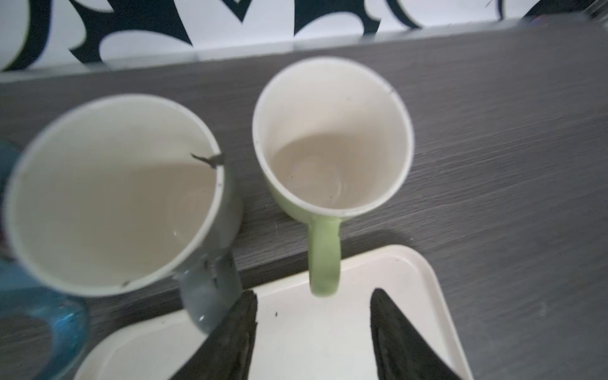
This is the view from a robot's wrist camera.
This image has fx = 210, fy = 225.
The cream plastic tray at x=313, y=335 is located ten centimetres from the end effector's fingertips.
